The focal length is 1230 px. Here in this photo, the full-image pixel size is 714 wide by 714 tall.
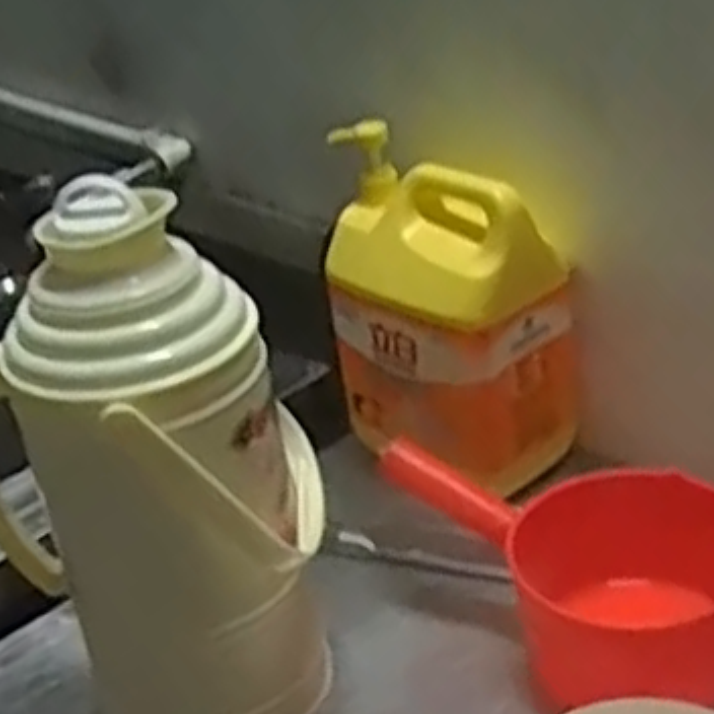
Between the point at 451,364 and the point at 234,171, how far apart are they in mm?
545

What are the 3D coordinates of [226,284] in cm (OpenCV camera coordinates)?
(-8.0, -4.4, 78.1)

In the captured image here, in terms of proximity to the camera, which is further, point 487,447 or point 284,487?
point 487,447

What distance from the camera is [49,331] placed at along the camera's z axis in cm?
74.8

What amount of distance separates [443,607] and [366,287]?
0.279m

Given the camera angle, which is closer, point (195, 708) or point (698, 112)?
point (195, 708)

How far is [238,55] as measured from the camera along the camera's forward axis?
1.376 metres

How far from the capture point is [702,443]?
1.256 metres

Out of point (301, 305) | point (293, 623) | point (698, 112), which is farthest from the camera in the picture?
point (301, 305)

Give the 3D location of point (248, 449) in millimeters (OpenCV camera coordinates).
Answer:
(-68, 59, 780)

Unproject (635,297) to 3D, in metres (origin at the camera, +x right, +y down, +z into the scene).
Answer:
(0.283, -0.061, 1.231)

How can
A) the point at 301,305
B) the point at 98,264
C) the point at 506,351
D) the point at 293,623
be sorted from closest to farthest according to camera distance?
1. the point at 98,264
2. the point at 293,623
3. the point at 506,351
4. the point at 301,305

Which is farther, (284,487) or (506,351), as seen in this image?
(506,351)

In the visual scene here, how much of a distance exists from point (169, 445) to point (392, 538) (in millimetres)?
332

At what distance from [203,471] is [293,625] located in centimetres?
13.5

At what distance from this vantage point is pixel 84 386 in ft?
2.408

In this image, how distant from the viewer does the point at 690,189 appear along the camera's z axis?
1.150m

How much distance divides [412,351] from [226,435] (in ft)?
1.020

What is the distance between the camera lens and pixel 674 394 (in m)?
1.262

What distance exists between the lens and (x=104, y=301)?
74.8 cm

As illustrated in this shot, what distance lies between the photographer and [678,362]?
124.7 cm

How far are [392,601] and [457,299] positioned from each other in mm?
252

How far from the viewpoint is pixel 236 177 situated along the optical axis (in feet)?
4.849
